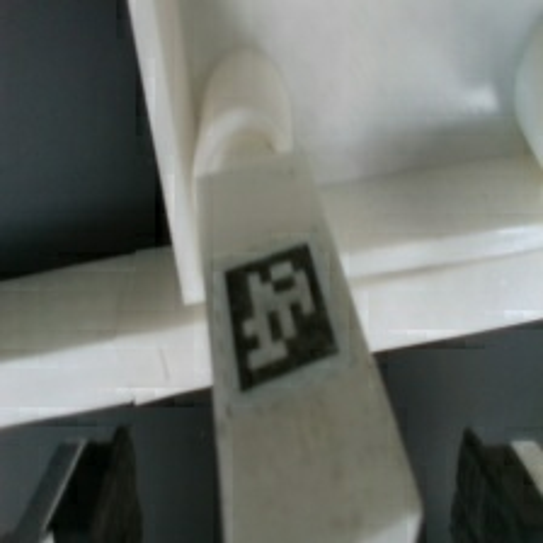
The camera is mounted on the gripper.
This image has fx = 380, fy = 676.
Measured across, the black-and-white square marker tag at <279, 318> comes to 0.8 inches.
